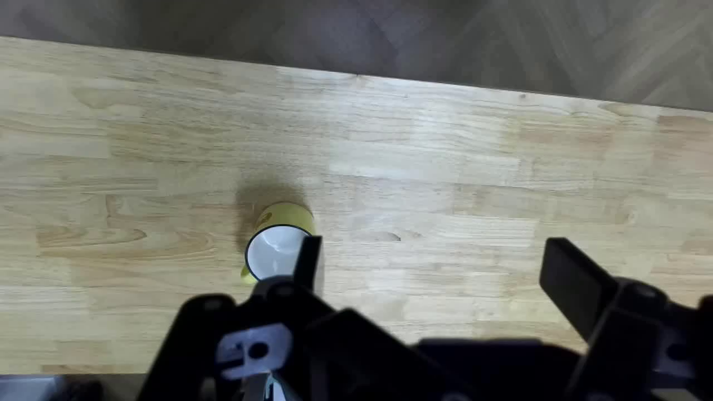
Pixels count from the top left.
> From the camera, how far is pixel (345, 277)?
0.650 m
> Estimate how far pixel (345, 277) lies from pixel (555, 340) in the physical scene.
0.427 m
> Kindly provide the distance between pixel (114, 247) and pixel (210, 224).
0.140 m
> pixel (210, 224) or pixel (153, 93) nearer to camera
pixel (153, 93)
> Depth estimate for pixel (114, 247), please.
0.583 m
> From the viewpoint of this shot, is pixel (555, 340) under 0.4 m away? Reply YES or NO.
NO
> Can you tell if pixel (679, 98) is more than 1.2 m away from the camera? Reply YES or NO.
YES
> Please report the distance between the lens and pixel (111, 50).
0.483 m
